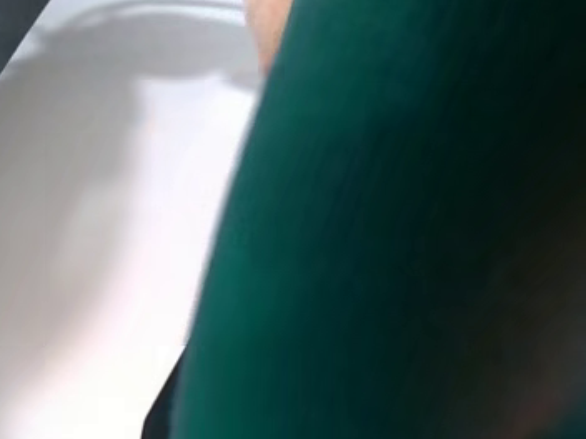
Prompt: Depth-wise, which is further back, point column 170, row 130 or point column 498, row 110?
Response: Point column 170, row 130.

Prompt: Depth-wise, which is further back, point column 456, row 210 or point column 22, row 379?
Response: Point column 22, row 379.

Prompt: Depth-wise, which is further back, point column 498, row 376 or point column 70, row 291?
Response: Point column 70, row 291.

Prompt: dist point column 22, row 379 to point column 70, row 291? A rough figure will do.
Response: Roughly 45 mm.

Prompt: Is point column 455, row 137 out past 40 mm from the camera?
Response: Yes.

